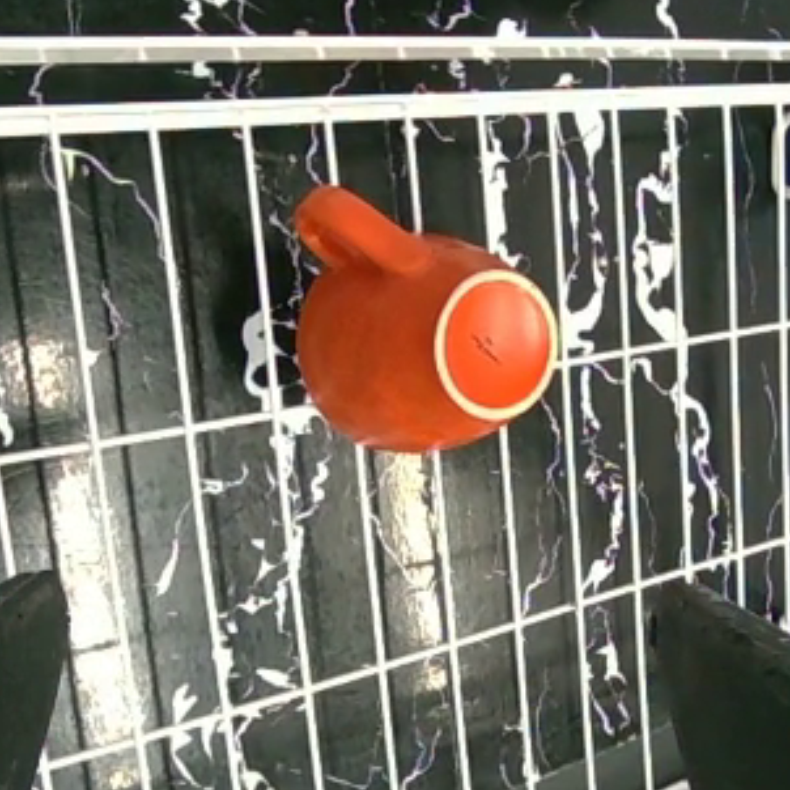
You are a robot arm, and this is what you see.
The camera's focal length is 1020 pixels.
(1) To pick up the cup at column 430, row 343, how wide is it across, in centimeters? Reply in plain English.
Solution: The span of the cup at column 430, row 343 from edge to edge is 7.2cm.
(2) Quick one: depth of the cup at column 430, row 343, in centimeters? Reply in plain English.
Solution: Seen from the camera, the cup at column 430, row 343 lies at a depth of 25.3cm.
